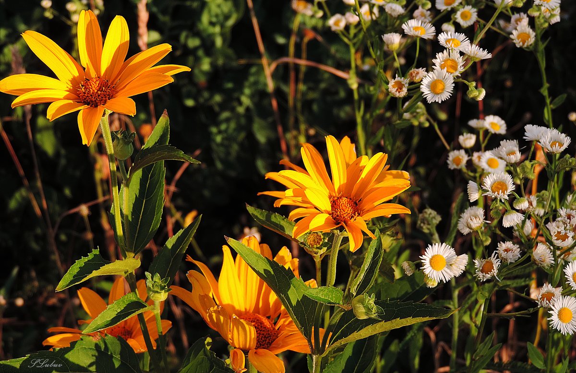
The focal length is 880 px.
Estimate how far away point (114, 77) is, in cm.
38.3
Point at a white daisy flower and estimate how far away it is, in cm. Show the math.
Pixel: (438, 262)
Endpoints: (438, 243), (438, 281)
Apparent span = 281 - 243 = 38 px
True span ≈ 1.7 cm
Distance from the camera = focal length * true span / apparent span = 880 * 1.7 / 38 = 39.4 cm
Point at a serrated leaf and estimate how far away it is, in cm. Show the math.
Pixel: (386, 323)
Endpoints: (326, 331), (453, 309)
Apparent span = sqrt((453 - 326)^2 + (331 - 309)^2) = 129 px
True span ≈ 5.2 cm
Distance from the camera = focal length * true span / apparent span = 880 * 5.2 / 129 = 35.5 cm
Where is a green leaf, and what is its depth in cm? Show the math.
Pixel: (146, 193)
Endpoints: (133, 251), (164, 112)
Apparent span = sqrt((164 - 133)^2 + (251 - 112)^2) = 142 px
True span ≈ 6.4 cm
Distance from the camera = focal length * true span / apparent span = 880 * 6.4 / 142 = 39.7 cm
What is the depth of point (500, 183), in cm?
41.0
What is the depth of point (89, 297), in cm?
42.8
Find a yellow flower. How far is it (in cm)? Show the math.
Pixel: (340, 191)
Endpoints: (259, 193), (408, 187)
Apparent span = sqrt((408 - 259)^2 + (193 - 187)^2) = 149 px
True span ≈ 6.3 cm
Distance from the camera = focal length * true span / apparent span = 880 * 6.3 / 149 = 37.2 cm
